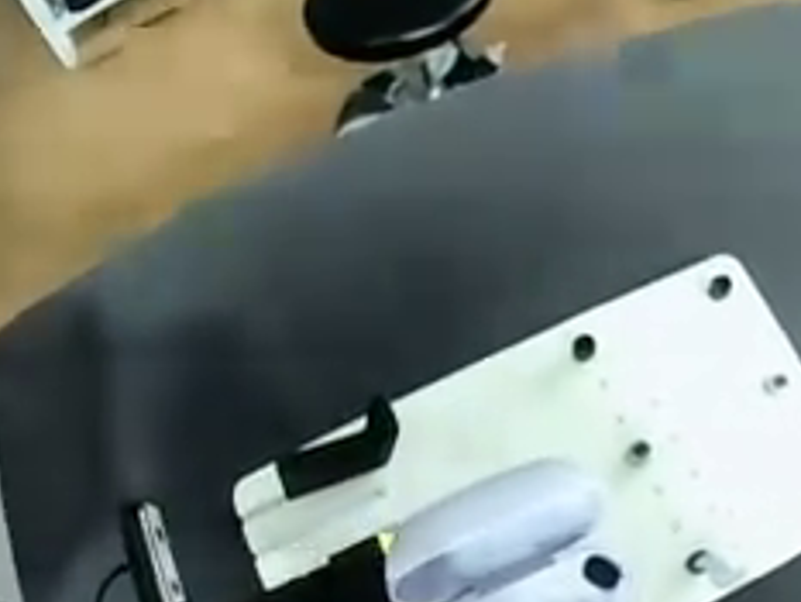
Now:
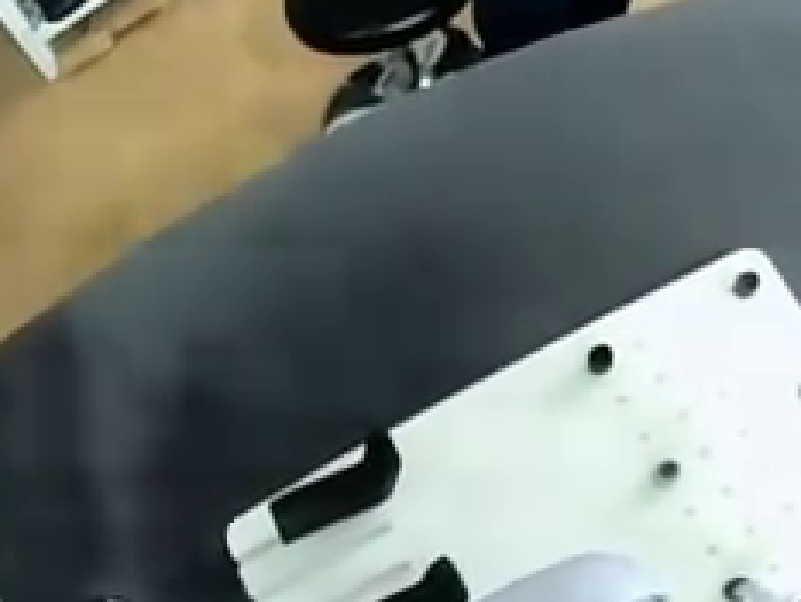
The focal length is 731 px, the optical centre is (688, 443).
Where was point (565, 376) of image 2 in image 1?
[552, 362]
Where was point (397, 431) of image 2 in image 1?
[397, 404]
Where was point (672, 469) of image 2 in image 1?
[644, 450]
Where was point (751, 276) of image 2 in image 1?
[724, 280]
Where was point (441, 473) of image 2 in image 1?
[434, 445]
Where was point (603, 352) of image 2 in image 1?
[586, 342]
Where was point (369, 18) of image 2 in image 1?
[385, 27]
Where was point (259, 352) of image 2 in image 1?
[273, 330]
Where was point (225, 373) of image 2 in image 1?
[240, 347]
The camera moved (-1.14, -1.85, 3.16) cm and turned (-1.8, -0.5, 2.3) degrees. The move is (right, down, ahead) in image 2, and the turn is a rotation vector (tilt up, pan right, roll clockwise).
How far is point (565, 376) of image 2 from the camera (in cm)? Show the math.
Match in image 1: (552, 362)
Lens distortion: small
With the camera's turn undone = (552, 362) rotated by (1.8, 0.5, -2.3) degrees = (554, 344)
Shift in y = 344 - 376 = -32 px
Pixels from centre = 344 - 443 = -99 px
Depth = (focal length * move down - pixels from centre * move ahead) / shift = (731 * (-1.85) - (-99) * 3.16) / (-32) = (-1352.35 - (-312.84)) / (-32) = -1039.51 / (-32) = 32.5 cm
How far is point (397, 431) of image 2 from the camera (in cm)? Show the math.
Match in image 1: (397, 404)
Lens distortion: too large to triangulate
Depth by eye ~ 31.4 cm
